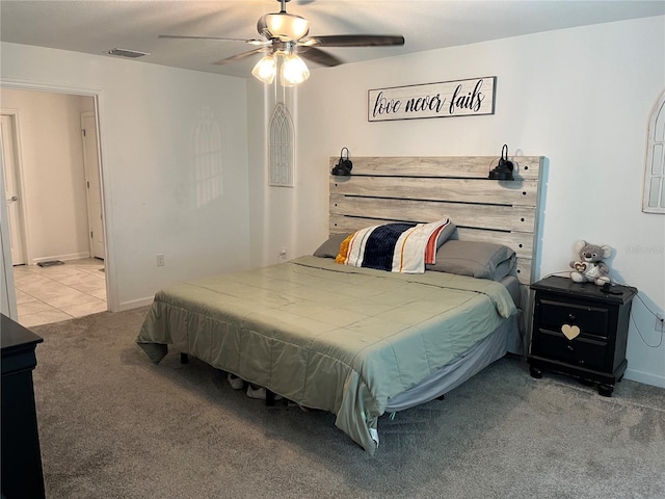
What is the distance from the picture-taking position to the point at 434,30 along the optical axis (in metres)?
3.45

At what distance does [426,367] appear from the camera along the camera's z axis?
259 centimetres

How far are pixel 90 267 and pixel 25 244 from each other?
0.89m

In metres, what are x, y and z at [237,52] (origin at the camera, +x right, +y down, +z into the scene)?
(-0.76, -1.57, 4.14)

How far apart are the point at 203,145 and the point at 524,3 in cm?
334

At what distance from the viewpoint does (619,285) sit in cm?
330

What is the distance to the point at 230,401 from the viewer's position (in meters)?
3.04

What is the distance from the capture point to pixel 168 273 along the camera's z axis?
5125mm

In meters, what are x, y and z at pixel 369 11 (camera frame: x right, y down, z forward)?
(0.22, -1.39, 3.04)

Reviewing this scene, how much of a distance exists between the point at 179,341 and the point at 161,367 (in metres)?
0.35

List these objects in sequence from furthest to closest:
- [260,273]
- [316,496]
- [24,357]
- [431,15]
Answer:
[260,273], [431,15], [316,496], [24,357]

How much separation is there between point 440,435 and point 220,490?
44.5 inches

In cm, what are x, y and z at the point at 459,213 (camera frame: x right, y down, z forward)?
(97, -27, 397)

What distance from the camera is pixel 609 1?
2830 millimetres

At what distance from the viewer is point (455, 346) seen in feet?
9.24

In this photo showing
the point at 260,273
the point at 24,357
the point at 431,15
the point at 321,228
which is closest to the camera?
the point at 24,357

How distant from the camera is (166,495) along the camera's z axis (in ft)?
7.23

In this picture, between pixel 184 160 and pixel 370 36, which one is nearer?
pixel 370 36

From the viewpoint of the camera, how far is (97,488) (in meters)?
2.25

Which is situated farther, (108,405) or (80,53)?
(80,53)

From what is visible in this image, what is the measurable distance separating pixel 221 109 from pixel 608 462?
4.48m

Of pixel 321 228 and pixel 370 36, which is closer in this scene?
pixel 370 36

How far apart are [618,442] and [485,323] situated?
2.91 ft
